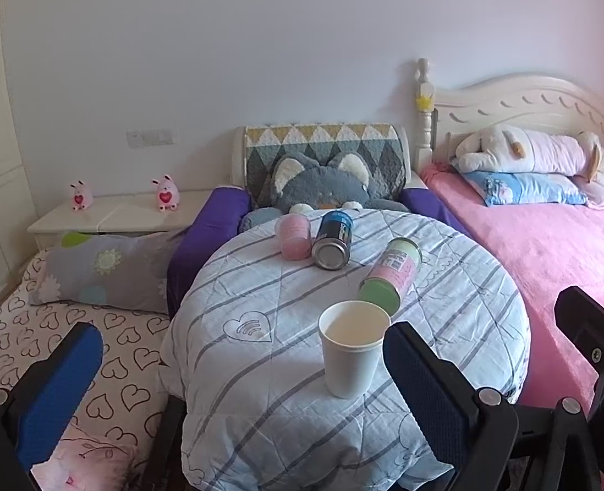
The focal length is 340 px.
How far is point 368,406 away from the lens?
339 mm

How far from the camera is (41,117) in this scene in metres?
1.388

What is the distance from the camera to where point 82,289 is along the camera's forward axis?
1.083m

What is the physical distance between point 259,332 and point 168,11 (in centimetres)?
148.8

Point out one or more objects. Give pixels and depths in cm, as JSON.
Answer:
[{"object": "dark blue can", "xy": [334, 239], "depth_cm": 55.3}, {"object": "green-and-pink can", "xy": [391, 272], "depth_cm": 45.6}, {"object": "pink cup", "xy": [292, 236], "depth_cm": 58.8}, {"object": "grey plush", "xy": [320, 184], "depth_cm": 122.2}, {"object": "heart-print bed", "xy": [26, 331], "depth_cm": 93.1}, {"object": "white paper cup", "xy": [350, 349], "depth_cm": 30.2}]

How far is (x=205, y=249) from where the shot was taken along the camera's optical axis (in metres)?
0.934

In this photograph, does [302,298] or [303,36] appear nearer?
[302,298]

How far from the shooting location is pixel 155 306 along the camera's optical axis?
3.547 feet

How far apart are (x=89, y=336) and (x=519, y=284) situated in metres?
0.936

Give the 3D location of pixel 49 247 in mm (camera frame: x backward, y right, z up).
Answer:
(-1356, -1252, -26)

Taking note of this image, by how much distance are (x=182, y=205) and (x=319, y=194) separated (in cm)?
64.7

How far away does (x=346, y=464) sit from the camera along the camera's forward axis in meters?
0.329

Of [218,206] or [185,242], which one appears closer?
[185,242]

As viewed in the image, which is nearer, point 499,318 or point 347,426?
point 347,426

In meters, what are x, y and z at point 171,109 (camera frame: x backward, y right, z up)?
(-1.415, -0.594, 0.642)

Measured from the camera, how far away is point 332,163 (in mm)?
1258

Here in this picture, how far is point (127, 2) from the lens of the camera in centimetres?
113.9

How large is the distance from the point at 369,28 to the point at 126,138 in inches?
50.51
